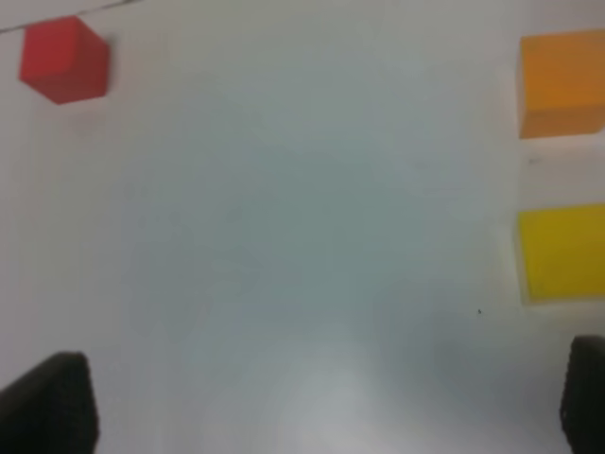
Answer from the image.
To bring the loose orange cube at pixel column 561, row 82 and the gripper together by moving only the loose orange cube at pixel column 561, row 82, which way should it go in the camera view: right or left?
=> left
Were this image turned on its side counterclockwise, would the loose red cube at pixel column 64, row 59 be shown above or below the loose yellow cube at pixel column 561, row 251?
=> below
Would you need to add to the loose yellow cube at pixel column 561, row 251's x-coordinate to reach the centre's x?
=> no
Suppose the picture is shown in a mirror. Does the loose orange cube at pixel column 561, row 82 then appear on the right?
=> no
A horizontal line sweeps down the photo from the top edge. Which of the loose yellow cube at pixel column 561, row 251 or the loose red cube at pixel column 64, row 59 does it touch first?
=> the loose red cube
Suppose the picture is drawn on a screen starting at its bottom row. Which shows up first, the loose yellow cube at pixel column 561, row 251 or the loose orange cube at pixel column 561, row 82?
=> the loose yellow cube
